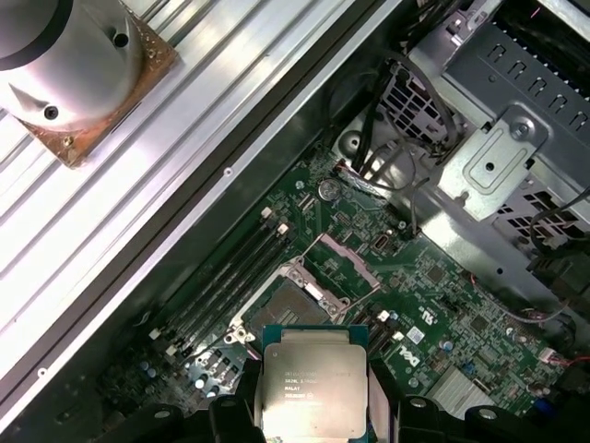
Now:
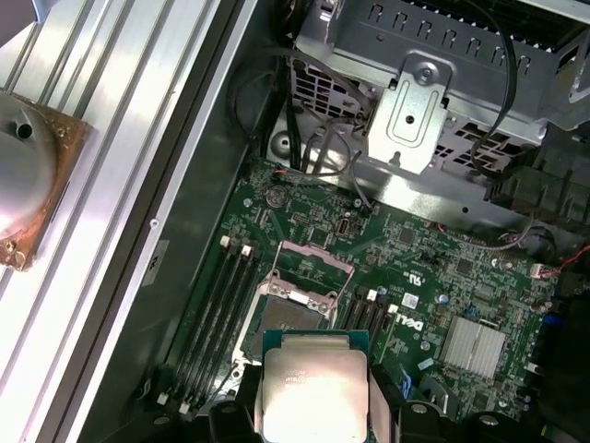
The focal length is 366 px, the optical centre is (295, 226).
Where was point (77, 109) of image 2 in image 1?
[174, 37]
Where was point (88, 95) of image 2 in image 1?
[188, 28]
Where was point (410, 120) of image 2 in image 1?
[490, 167]
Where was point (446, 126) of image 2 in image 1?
[519, 186]
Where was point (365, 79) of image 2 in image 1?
[461, 113]
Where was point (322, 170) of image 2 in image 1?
[379, 181]
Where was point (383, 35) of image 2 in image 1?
[496, 77]
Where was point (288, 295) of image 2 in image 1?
[304, 285]
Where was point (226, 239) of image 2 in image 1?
[268, 211]
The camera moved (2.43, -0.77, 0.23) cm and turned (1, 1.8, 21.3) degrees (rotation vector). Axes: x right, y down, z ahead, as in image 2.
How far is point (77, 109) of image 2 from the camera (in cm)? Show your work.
In image 1: (174, 37)
Lens distortion: small
Without the rotation = (174, 37) rotated by (-1, -1.8, -21.3) degrees = (102, 101)
Shift in x = 102 − 77 = 25 px
Pixels from centre = 102 − 295 = -193 px
Depth = (focal length × move right − pixels from centre × move ahead) ÷ shift = (366 × 2.43 − (-193) × 0.23) ÷ 25 = (889.38 − (-44.39)) ÷ 25 = 933.77 ÷ 25 = 37.4 cm
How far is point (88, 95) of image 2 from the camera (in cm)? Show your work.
In image 1: (188, 28)
Lens distortion: small
Without the rotation = (188, 28) rotated by (-1, -1.8, -21.3) degrees = (113, 88)
Shift in x = 113 − 88 = 25 px
Pixels from centre = 113 − 295 = -182 px
Depth = (focal length × move right − pixels from centre × move ahead) ÷ shift = (366 × 2.43 − (-182) × 0.23) ÷ 25 = (889.38 − (-41.86)) ÷ 25 = 931.24 ÷ 25 = 37.2 cm
